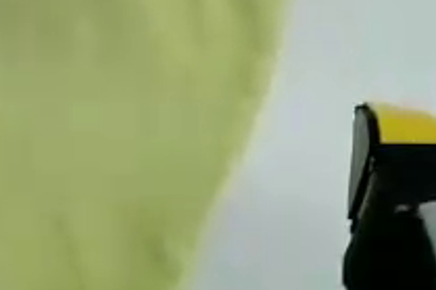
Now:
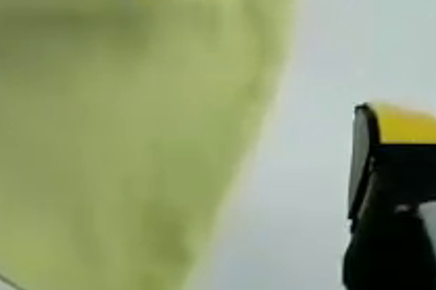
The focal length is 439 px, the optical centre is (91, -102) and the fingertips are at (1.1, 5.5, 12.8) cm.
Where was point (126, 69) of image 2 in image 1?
[116, 63]
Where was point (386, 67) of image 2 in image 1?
[385, 53]
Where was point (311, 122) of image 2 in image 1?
[306, 114]
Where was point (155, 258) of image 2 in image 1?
[141, 267]
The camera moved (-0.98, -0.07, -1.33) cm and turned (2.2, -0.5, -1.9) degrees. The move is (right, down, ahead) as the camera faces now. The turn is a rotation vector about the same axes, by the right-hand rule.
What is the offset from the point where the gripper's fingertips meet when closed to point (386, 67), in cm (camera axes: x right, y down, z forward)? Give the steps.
Same point in image 1: (385, 53)
Lens distortion: too large to triangulate
Depth by eye ≈ 16.5 cm
Right of the camera ≈ 14.2 cm
Down from the camera ≈ 8.2 cm
From the fingertips = (right, down, depth) − fingertips = (14.2, 8.2, 16.5) − (1.1, 5.5, 12.8) = (13.1, 2.7, 3.7) cm
Between the fingers? no
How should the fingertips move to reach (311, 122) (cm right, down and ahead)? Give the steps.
Same point in image 1: (306, 114)
Lens distortion: too large to triangulate
Depth by eye ≈ 15.6 cm
Right of the camera ≈ 9.6 cm
Down from the camera ≈ 9.8 cm
From the fingertips = (right, down, depth) − fingertips = (9.6, 9.8, 15.6) − (1.1, 5.5, 12.8) = (8.5, 4.3, 2.8) cm
Between the fingers? no
